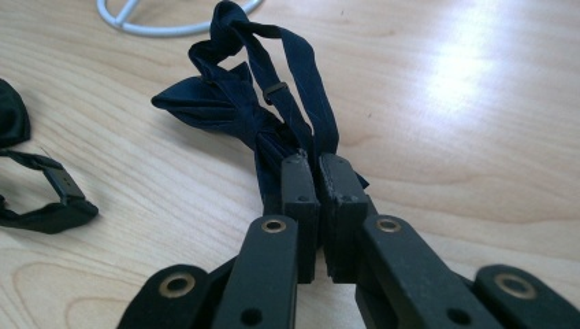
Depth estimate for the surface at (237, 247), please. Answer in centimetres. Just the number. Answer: 12.3
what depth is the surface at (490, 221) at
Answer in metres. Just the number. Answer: 0.126
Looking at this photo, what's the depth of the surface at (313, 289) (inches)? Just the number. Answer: 4.4
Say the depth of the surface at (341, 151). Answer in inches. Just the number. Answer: 5.9
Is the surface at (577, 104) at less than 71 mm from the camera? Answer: No
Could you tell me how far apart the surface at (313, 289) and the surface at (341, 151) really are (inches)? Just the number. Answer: 2.6
